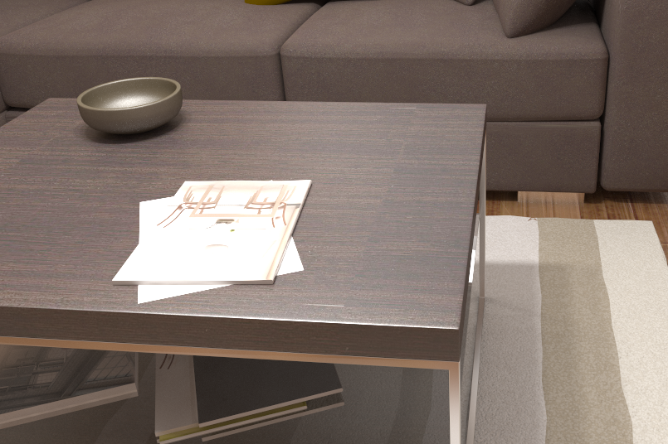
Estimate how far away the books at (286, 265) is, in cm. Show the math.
Edge pixels: (137, 289), (300, 256)
Real size ≈ 27.7 cm
Size in pixels = √((300 − 137)² + (289 − 256)²) = 166 px
Focal length ≈ 740 px
Distance = focal length × real size / size in pixels = 740 × 27.7 / 166 = 123.5 cm
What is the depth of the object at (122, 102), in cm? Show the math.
Edge pixels: (80, 114), (182, 97)
Real size ≈ 23.3 cm
Size in pixels = √((182 − 80)² + (114 − 97)²) = 103 px
Distance = focal length × real size / size in pixels = 740 × 23.3 / 103 = 167.4 cm
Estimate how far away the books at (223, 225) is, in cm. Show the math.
Edge pixels: (114, 283), (309, 181)
Real size ≈ 37.0 cm
Size in pixels = √((309 − 114)² + (283 − 181)²) = 220 px
Distance = focal length × real size / size in pixels = 740 × 37.0 / 220 = 124.5 cm
